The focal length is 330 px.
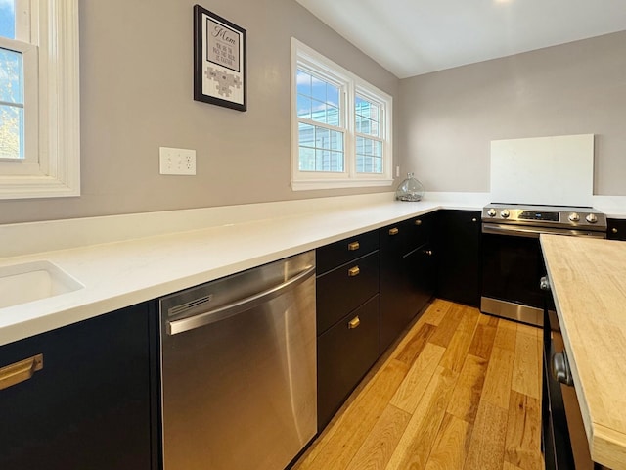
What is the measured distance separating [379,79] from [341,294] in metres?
2.62

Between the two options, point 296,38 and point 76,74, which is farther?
point 296,38

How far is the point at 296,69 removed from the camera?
86.7 inches

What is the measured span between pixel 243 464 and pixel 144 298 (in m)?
0.67

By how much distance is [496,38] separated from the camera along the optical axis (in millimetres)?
2756

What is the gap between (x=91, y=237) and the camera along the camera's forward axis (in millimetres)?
1233

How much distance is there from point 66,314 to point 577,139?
11.9 ft

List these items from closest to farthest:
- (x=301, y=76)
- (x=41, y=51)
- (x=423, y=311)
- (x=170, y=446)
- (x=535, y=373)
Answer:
(x=170, y=446)
(x=41, y=51)
(x=535, y=373)
(x=301, y=76)
(x=423, y=311)

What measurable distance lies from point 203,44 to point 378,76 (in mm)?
2200

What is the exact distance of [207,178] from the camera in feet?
5.42

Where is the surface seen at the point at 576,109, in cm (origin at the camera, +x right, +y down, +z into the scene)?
(228, -109, 282)

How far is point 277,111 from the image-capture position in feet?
6.75

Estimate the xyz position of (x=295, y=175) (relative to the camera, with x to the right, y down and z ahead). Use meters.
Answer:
(-0.12, -0.40, 2.22)

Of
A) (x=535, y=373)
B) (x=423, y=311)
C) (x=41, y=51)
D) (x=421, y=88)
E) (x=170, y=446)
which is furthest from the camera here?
(x=421, y=88)

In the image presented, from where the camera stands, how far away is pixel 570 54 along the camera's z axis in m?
2.82

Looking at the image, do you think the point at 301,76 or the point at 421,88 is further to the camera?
the point at 421,88

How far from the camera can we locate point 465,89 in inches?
132

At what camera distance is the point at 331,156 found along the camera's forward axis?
8.98 ft

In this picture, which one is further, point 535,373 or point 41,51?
point 535,373

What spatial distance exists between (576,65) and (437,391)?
299 cm

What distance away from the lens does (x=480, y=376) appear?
1.90 m

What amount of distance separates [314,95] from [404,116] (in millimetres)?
1627

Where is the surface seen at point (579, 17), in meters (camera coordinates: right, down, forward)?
(1.97, -1.61, 2.41)
